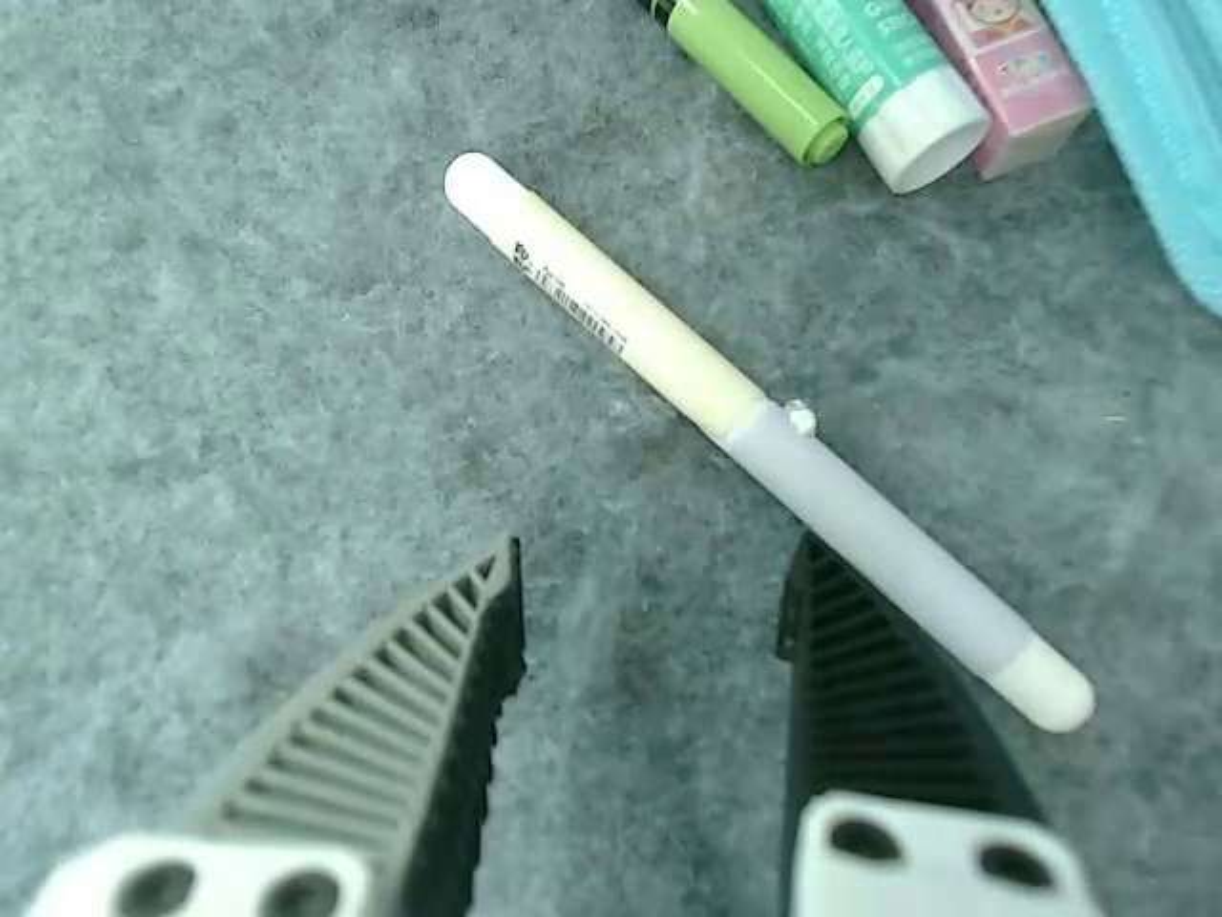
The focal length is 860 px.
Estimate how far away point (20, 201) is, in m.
0.178
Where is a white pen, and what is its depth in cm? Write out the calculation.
Position in the image: (764, 440)
Edge pixels: (459, 157), (1088, 717)
Apparent size = sqrt((1088 - 459)^2 + (717 - 157)^2) = 842 px
Physical size: about 14.6 cm
Depth = focal length * physical size / apparent size = 860 * 14.6 / 842 = 14.9 cm
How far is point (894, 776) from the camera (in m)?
0.087
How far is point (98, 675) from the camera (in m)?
0.155
